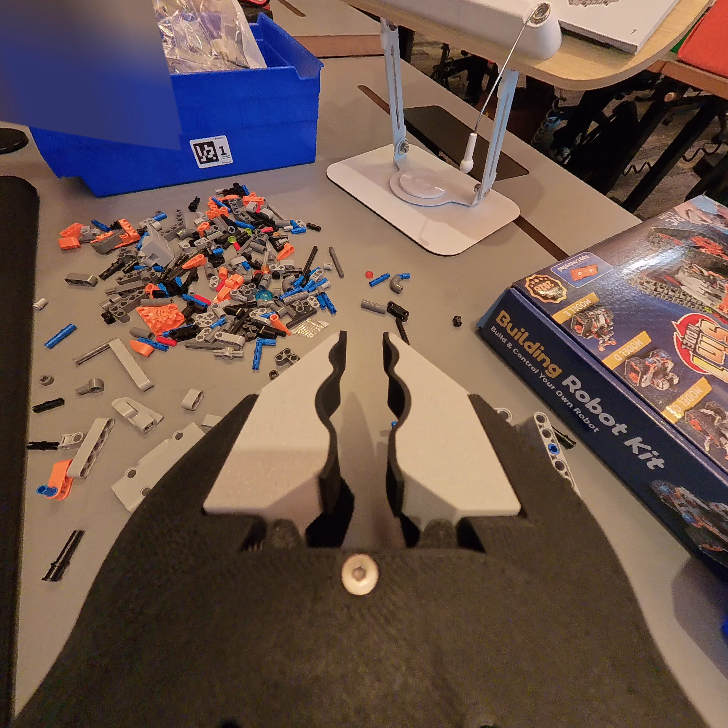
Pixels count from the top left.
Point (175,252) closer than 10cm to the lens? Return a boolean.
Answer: False
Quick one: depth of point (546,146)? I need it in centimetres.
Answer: 209.1
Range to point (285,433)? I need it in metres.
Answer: 0.080
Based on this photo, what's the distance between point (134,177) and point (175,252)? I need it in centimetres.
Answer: 12.5
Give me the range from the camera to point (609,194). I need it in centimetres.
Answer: 187.4
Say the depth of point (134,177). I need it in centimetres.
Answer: 34.2
